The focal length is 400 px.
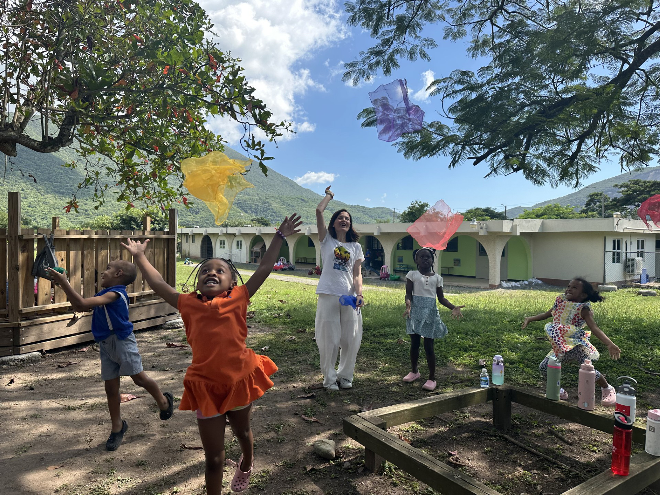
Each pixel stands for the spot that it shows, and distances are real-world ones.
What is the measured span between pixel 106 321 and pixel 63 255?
376 centimetres

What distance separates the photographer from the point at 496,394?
12.0 feet

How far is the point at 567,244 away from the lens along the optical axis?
20047 mm

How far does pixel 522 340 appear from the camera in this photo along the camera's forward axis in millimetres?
7184

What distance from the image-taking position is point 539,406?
3467mm

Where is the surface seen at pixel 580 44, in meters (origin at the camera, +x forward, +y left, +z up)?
(5.55, -3.51, 2.84)

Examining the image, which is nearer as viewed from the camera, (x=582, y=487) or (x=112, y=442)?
(x=582, y=487)

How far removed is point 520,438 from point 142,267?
3.47 metres

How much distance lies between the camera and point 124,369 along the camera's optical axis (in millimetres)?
3295

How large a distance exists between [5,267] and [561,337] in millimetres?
7355

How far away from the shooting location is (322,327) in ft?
14.8

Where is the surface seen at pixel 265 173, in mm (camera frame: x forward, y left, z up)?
(3867, 631, 719)

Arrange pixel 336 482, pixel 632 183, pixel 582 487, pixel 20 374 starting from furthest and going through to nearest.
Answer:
pixel 632 183, pixel 20 374, pixel 336 482, pixel 582 487

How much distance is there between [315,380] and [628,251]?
2101 cm

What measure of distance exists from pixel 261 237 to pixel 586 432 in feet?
101

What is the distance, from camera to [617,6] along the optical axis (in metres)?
5.62

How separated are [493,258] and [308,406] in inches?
680

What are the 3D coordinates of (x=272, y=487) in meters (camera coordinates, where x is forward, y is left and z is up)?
(2.72, 0.40, -1.65)

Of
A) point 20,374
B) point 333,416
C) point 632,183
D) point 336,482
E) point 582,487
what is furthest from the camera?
point 632,183

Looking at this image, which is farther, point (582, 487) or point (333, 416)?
point (333, 416)

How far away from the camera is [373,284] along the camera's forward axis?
65.7ft

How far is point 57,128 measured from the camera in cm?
605

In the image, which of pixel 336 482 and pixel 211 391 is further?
pixel 336 482
